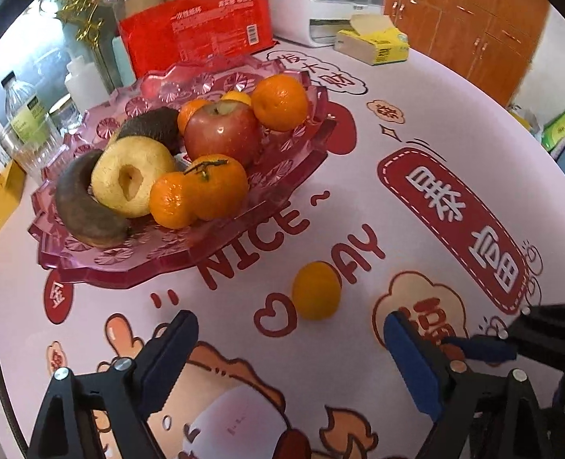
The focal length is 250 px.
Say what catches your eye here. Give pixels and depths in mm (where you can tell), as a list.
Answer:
- yellow tissue box (374, 43): 329 mm
- pink glass fruit tray (128, 271)
- loose orange (316, 291): 141 mm
- white appliance (341, 5)

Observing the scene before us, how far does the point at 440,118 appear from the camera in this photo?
0.288 meters

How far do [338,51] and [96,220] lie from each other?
50.2cm

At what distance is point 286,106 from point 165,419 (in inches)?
9.19

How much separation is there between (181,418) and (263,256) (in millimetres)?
133

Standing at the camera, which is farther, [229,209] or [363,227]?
[363,227]

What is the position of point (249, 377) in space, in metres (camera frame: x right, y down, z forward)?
(-0.022, 0.094, 0.137)

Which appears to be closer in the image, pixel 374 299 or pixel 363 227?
pixel 374 299

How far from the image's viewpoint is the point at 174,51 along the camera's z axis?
26.9 cm

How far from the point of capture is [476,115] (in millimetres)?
312

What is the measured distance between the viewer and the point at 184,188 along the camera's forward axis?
0.426ft

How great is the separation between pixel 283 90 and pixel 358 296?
154mm

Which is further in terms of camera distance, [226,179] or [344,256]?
[344,256]

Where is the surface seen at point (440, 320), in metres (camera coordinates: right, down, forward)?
(0.120, 0.067, 0.151)

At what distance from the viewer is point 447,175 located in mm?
225

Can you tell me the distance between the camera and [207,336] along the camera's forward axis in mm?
150

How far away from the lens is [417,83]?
346 millimetres

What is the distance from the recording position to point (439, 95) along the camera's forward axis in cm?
33.0
